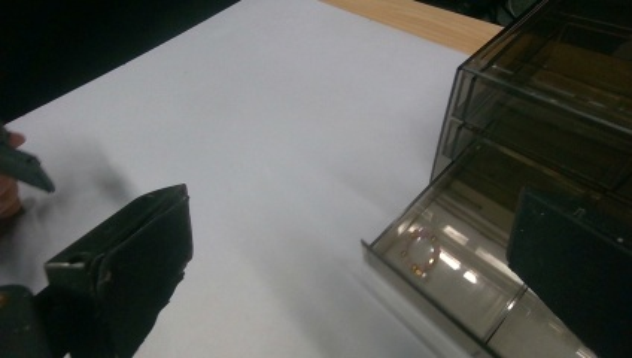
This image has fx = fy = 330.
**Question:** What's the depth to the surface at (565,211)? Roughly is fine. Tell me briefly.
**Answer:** The scene depth at the surface at (565,211) is 3 in.

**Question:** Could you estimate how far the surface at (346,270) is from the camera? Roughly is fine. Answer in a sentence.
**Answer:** The surface at (346,270) appears at a camera distance of 8 in.

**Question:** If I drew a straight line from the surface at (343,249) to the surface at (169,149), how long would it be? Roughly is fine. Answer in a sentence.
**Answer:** In the real scene, the surface at (343,249) and the surface at (169,149) are separated by 8 in, point to point.

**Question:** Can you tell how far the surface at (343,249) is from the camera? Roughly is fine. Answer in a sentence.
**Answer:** In this image, the depth of the surface at (343,249) is roughly 9 in.

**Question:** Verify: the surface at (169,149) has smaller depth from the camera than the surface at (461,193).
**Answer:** nope

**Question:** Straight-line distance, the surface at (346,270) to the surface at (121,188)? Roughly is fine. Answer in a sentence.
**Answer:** In the real scene, the surface at (346,270) and the surface at (121,188) are separated by 8 in, point to point.

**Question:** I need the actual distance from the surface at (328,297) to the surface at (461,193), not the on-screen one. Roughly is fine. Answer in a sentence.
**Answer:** distance from the surface at (328,297) to the surface at (461,193) is roughly 5 in

